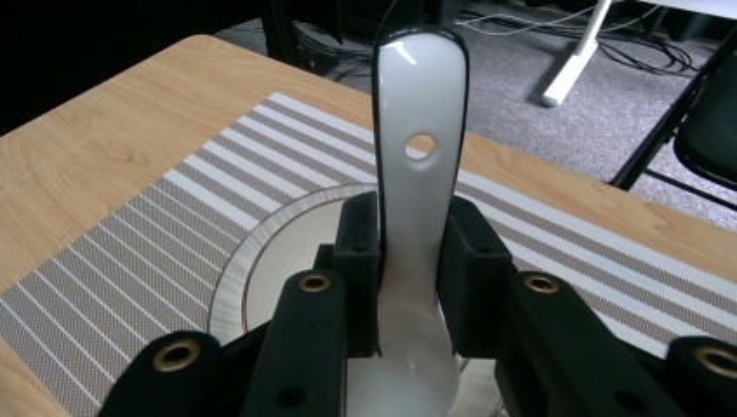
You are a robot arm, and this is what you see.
I want the depth gap: how far behind point <207, 195> is point <656, 167>? I need it in mm. Roughly is fine. Reply in plain English.
Seen from the camera, point <656, 167> lies further off than point <207, 195> by about 786 mm.

What's the distance to point <499, 197> from the camera position? I need it in mm. Roughly is fine. Reply in plain English.
The camera sees point <499, 197> at a depth of 311 mm.

depth from camera for point <98, 251>
I need it in mm. Roughly is fine. Reply in plain English.
Point <98, 251> appears at a camera distance of 289 mm.

